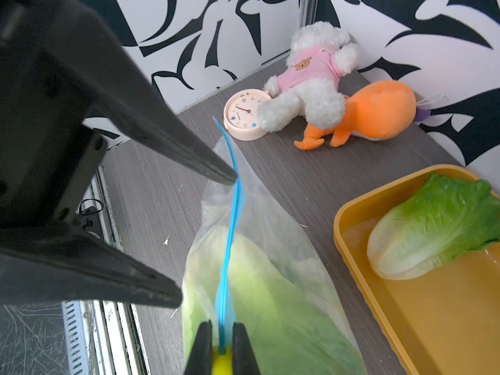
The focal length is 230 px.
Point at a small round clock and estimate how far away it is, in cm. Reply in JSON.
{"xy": [245, 114], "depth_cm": 55.7}
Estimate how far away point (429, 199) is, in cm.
34.0
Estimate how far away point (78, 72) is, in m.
0.08
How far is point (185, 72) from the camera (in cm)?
64.4
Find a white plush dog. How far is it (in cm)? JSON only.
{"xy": [312, 86], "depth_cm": 47.1}
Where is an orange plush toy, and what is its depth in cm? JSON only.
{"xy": [372, 111], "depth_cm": 43.3}
